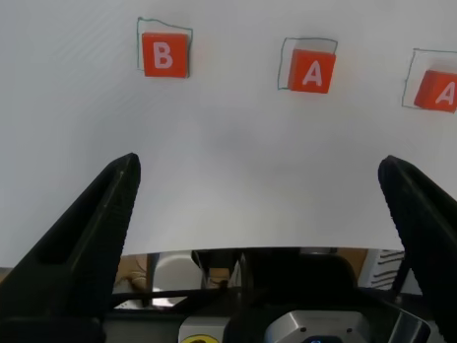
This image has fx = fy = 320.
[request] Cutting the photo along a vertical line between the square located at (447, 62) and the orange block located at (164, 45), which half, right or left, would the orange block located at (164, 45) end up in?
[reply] Left
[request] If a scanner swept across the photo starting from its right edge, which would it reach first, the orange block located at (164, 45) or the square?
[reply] The square
